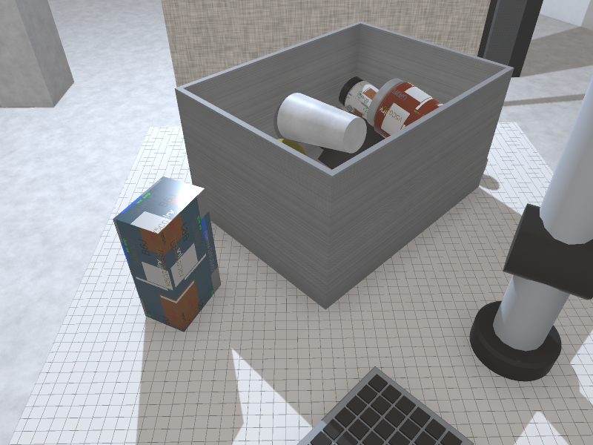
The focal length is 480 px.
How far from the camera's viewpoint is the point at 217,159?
67.0 centimetres

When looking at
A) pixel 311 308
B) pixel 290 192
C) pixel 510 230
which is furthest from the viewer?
pixel 510 230

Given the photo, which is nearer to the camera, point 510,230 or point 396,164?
point 396,164

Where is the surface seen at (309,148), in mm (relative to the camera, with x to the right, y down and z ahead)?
(26, -145, 935)

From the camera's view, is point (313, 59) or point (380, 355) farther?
point (313, 59)

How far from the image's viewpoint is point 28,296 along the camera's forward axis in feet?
5.06

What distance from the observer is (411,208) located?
2.249ft

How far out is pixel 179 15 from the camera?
119.6 centimetres

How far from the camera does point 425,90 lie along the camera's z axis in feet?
2.73

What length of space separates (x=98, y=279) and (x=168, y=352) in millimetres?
178

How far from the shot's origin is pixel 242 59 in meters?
1.27

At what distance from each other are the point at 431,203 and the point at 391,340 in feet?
0.78

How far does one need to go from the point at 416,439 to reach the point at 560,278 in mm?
217

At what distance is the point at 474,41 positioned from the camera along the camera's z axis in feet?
4.09

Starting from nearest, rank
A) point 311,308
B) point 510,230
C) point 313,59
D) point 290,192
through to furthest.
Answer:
point 290,192 → point 311,308 → point 510,230 → point 313,59

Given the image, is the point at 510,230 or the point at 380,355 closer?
the point at 380,355

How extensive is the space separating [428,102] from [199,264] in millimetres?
401

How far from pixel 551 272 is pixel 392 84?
378mm

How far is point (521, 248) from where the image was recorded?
1.528ft

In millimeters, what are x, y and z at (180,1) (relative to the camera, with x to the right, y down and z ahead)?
(-286, -546, 1173)

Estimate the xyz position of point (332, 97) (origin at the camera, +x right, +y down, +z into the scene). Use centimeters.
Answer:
(6.9, -23.9, 91.0)

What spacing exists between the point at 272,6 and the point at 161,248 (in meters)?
0.88

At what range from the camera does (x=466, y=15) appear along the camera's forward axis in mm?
1204
